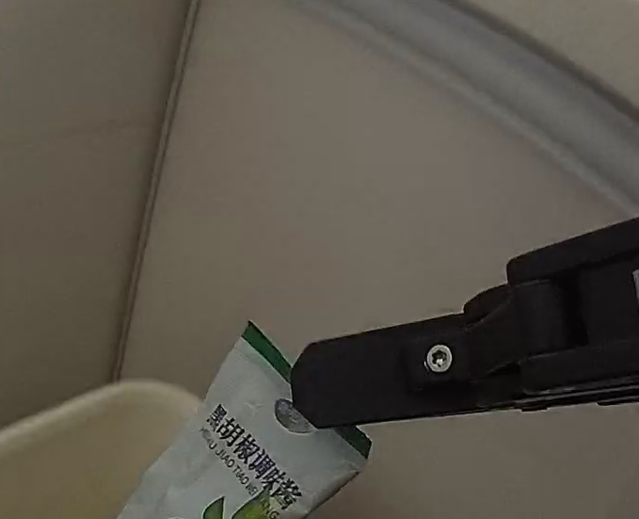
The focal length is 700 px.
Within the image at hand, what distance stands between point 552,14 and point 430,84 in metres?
0.063

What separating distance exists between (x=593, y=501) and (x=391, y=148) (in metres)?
0.161

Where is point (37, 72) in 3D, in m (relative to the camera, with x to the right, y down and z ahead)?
(-0.120, -0.087, 0.271)

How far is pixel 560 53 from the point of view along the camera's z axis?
0.662 ft

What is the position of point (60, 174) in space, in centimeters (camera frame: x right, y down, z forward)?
(-12.5, -4.5, 31.4)

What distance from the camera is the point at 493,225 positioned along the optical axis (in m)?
0.243

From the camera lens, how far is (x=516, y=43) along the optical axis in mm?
214

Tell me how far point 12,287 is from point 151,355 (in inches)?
4.28

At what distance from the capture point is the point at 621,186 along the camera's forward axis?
0.208 meters

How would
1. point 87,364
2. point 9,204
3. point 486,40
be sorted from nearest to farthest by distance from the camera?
point 486,40
point 9,204
point 87,364

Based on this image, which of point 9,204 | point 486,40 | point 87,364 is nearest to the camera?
point 486,40

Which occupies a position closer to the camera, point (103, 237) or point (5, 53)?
point (5, 53)

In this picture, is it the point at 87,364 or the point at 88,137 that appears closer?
the point at 88,137

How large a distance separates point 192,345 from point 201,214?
7.9cm

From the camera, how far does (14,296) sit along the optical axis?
0.331m

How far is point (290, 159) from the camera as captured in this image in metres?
0.299

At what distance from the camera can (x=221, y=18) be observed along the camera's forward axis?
30.6 centimetres

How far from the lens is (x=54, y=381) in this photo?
391 mm

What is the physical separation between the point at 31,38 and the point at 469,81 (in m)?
0.177

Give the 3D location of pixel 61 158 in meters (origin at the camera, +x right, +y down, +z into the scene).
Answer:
(-0.123, -0.052, 0.310)

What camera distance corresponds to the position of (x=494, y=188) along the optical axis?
9.42 inches

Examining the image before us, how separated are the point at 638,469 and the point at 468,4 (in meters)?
0.178
